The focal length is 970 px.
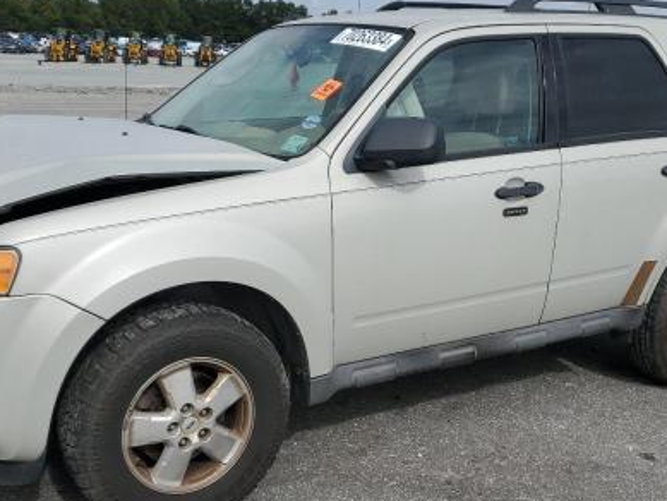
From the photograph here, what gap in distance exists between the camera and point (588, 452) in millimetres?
4053

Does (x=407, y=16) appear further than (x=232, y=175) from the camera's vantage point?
Yes

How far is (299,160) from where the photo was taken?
3490mm

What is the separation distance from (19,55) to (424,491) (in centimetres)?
8213

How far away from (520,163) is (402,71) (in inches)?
25.5

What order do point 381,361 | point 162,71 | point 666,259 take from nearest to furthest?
point 381,361 < point 666,259 < point 162,71

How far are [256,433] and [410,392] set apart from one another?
56.7 inches

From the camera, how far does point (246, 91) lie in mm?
4256

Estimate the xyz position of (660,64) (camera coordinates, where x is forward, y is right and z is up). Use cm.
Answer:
(463, 154, 87)

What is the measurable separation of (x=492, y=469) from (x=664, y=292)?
1.36m

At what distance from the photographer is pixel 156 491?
3177mm

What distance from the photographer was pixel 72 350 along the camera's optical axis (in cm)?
295

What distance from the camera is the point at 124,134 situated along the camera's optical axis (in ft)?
12.3

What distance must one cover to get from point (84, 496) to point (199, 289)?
78cm

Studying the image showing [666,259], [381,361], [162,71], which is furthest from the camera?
[162,71]

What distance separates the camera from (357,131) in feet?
11.8

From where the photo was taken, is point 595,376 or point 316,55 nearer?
point 316,55

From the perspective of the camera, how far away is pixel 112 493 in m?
3.08

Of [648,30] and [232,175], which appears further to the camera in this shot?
[648,30]

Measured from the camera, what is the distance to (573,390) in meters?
4.76

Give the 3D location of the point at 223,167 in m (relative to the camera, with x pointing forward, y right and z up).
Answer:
(3.33, -0.37, 0.28)

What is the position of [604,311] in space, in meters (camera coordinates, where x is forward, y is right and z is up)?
(4.48, 1.25, -0.28)

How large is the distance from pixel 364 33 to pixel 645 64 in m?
1.44
